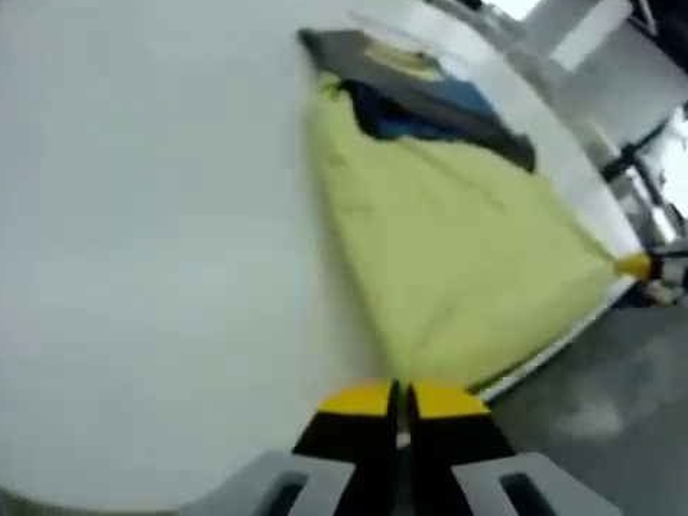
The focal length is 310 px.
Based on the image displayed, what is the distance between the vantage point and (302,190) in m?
0.19

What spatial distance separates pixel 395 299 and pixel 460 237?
8.4cm

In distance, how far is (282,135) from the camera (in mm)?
209

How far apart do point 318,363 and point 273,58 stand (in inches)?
11.11

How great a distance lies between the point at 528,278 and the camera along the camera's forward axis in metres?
0.21

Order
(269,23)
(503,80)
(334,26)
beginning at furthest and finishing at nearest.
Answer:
(503,80) > (334,26) > (269,23)

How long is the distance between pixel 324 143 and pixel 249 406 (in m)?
0.17

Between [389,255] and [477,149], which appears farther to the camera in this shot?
[477,149]

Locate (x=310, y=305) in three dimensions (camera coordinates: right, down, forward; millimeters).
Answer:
(-18, 25, 158)

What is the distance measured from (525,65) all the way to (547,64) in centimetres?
47.5

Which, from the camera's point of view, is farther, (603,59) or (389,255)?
(603,59)

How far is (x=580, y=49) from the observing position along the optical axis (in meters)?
2.55

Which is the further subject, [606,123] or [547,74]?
[606,123]

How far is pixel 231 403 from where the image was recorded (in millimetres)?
120

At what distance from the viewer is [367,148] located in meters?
0.22

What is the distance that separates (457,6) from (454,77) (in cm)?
246.5

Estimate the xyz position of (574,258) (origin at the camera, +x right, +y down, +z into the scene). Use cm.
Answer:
(24.5, 0.1, 26.2)

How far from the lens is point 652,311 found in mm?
243

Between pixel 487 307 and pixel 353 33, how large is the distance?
0.39 m

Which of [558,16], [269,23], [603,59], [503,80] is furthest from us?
[603,59]

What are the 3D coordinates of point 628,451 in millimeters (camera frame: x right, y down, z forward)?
(292, 221, 171)

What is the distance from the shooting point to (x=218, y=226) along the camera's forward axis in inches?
6.26

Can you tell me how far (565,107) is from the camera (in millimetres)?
3658
